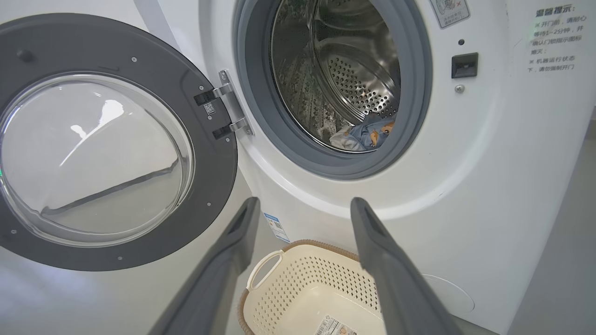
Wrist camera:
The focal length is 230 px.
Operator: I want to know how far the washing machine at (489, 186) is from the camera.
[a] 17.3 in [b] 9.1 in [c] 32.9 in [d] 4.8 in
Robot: b
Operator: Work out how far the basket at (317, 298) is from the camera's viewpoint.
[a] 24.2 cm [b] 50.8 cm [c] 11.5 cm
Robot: b
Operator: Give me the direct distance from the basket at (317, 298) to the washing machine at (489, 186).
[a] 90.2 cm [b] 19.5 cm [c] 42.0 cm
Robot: c
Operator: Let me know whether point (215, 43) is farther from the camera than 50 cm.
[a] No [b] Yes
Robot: a
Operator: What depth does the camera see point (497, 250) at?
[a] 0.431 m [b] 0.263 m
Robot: b
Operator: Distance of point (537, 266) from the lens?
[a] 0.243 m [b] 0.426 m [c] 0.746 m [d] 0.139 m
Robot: a
